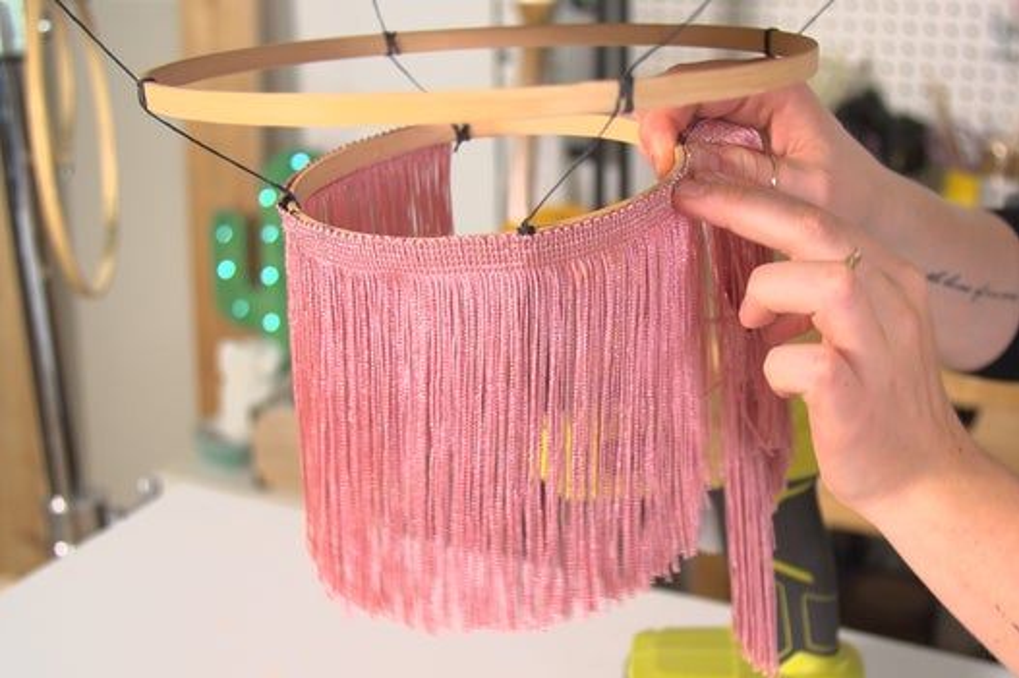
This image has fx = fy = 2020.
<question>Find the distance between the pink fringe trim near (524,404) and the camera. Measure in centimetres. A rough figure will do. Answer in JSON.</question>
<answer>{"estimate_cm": 82}</answer>
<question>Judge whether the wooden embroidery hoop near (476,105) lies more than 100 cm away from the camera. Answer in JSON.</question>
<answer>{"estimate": false}</answer>
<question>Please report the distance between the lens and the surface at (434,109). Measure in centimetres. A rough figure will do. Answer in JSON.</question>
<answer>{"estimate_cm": 75}</answer>
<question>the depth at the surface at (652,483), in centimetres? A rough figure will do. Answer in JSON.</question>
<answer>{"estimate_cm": 87}</answer>
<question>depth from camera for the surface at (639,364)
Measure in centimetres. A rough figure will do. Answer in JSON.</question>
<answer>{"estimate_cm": 85}</answer>
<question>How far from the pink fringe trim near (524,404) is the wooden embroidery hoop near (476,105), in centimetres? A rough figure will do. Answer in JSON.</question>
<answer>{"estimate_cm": 13}</answer>
